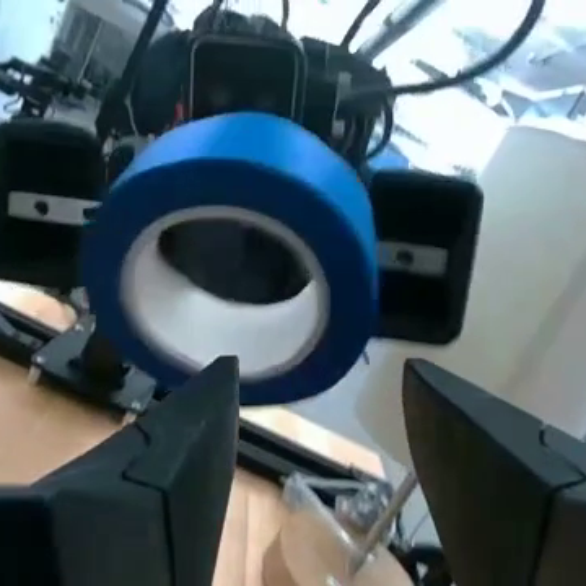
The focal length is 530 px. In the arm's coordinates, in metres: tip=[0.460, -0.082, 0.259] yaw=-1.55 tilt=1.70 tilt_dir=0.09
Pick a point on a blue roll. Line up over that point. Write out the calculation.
Blue roll: at (240, 168)
Going straight down, the gripper lands at: (325, 380)
Offset right in the image ≈ -0.034 m
Offset up in the image ≈ -0.003 m
Image right, in the arm's axes = (cos(yaw), sin(yaw)) = (cos(-1.55), sin(-1.55)) = (0.021, -1.000)
Image up, in the arm's axes = (-sin(yaw), cos(yaw)) = (1.000, 0.021)
Move = offset right × image right + offset up × image up = -0.034 × (0.021, -1.000) + (-0.003) × (1.000, 0.021) = (-0.004, 0.034) m
Target = tip + move = (0.460, -0.082) + (-0.004, 0.034) = (0.456, -0.048) m
Distance to move = √((-0.004)² + 0.034²) = 0.034 m
Lined up to begin with (within 0.02 m)? 0.034 ≥ 0.02, so no
